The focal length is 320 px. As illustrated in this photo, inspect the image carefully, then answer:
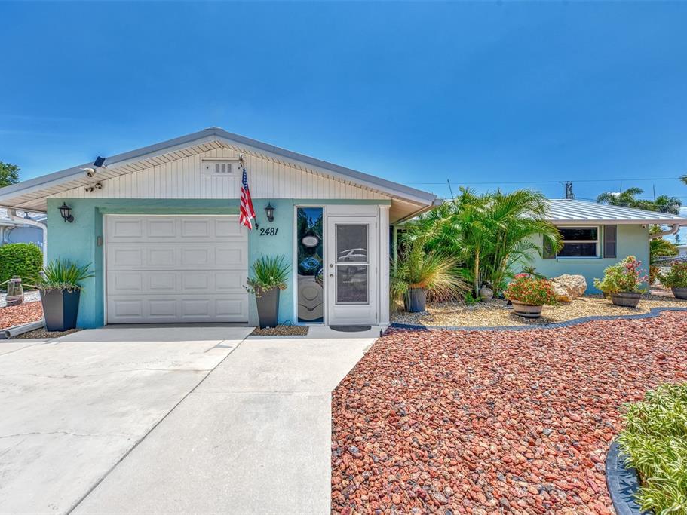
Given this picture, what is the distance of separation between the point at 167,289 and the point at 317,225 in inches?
138

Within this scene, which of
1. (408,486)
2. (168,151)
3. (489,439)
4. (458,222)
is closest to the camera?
(408,486)

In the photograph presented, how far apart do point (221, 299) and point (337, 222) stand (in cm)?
303

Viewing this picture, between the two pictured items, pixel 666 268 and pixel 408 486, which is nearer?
pixel 408 486

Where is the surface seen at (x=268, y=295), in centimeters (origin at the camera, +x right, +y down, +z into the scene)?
(-144, 73, 609)

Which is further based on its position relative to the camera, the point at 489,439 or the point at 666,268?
the point at 666,268

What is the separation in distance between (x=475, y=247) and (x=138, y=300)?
27.1ft

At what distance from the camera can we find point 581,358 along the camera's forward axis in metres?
4.18

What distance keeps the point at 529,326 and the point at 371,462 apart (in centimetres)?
494

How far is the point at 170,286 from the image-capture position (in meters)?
6.78

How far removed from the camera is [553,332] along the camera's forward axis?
5.59 meters

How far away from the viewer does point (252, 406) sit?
124 inches

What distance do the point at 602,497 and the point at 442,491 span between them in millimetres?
963

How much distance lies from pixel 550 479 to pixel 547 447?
375 millimetres

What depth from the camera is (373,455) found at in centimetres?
240

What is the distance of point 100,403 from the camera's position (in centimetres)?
318

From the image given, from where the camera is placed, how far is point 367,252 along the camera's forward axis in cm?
643

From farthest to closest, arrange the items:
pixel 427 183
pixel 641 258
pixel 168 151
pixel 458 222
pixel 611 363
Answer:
pixel 427 183 > pixel 641 258 > pixel 458 222 > pixel 168 151 > pixel 611 363

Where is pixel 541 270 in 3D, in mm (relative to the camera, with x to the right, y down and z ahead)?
(6656, 428, 10981)

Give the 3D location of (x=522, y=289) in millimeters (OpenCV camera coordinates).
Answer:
(3809, 691, 6966)

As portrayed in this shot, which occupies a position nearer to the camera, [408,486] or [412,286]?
[408,486]

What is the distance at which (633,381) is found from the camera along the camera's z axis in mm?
3475

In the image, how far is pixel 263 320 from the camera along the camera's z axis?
241 inches
